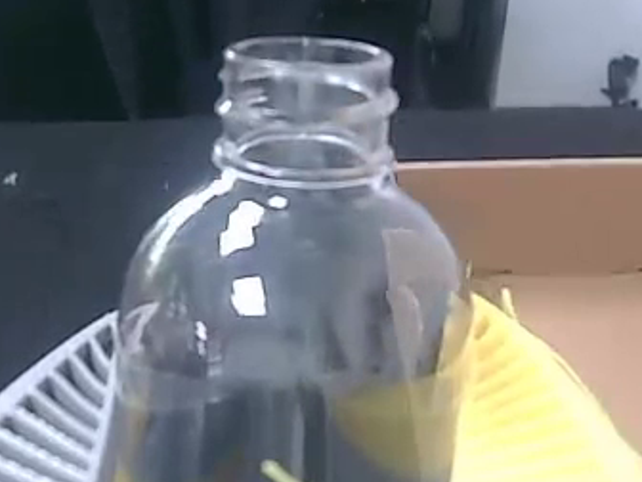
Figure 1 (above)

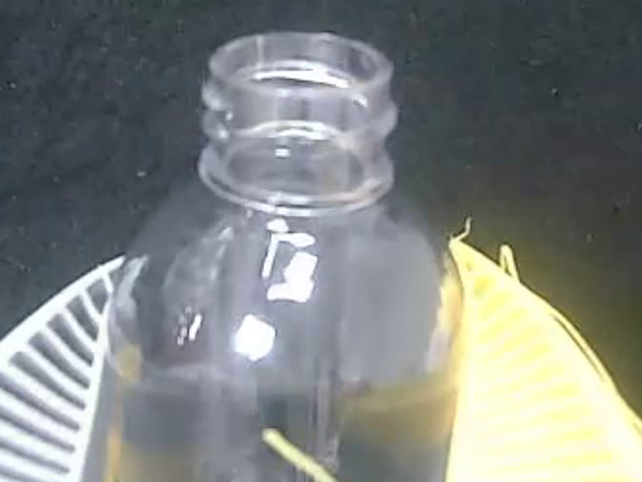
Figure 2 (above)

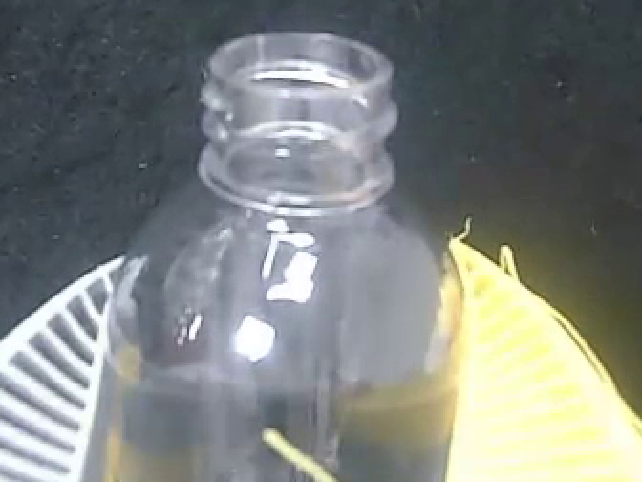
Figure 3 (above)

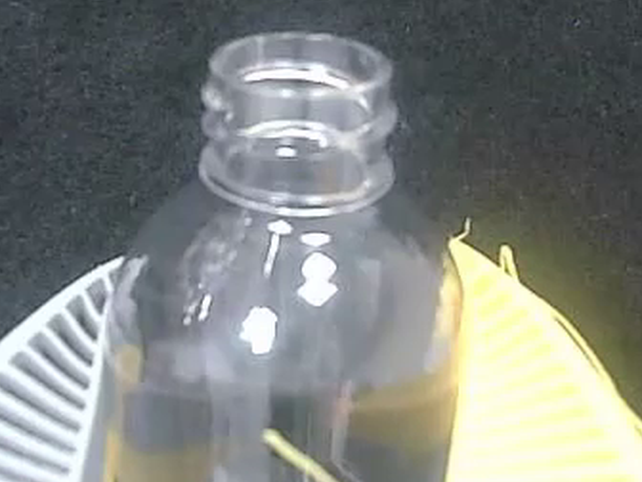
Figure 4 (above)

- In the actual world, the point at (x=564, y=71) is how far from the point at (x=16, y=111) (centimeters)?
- approx. 13.3 cm
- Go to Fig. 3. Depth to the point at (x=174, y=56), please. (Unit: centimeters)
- approx. 19.4 cm
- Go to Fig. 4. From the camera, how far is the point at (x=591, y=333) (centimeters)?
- approx. 21.0 cm
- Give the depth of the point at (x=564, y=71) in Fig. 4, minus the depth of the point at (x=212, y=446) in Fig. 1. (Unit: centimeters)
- 12.7 cm
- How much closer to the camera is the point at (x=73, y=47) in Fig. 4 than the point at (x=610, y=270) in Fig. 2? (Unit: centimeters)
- 2.8 cm
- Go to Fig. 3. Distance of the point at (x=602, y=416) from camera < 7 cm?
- no
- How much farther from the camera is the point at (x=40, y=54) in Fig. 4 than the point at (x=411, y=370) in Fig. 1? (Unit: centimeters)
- 8.7 cm
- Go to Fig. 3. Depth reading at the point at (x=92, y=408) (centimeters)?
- approx. 10.2 cm
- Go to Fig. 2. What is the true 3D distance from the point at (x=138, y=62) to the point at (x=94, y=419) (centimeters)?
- approx. 11.3 cm
